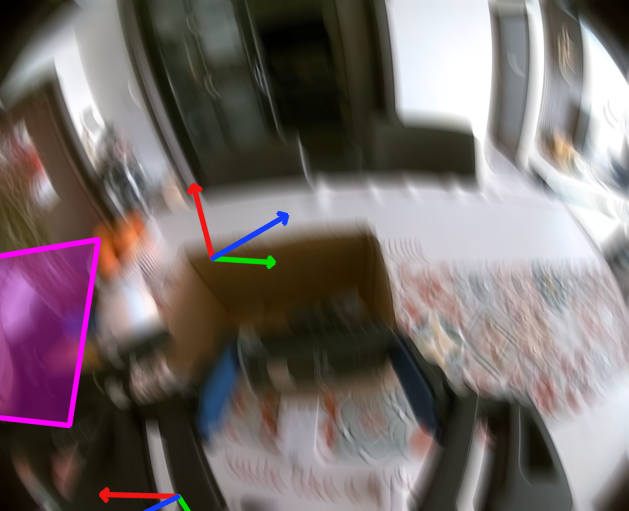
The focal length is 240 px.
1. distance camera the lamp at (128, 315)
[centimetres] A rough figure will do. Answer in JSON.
{"result_cm": 12}
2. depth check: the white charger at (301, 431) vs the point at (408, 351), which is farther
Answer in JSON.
{"result": "white charger at (301, 431)"}
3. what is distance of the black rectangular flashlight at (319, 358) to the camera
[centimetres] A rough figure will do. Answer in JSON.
{"result_cm": 10}
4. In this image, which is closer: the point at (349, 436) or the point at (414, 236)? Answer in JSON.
{"result": "point at (349, 436)"}
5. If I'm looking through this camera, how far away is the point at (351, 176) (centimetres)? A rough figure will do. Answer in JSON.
{"result_cm": 169}
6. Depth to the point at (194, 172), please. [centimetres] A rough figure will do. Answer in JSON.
{"result_cm": 161}
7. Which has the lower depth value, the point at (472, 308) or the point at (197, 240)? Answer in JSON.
{"result": "point at (472, 308)"}
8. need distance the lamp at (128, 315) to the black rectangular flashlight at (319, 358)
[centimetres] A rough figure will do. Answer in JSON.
{"result_cm": 12}
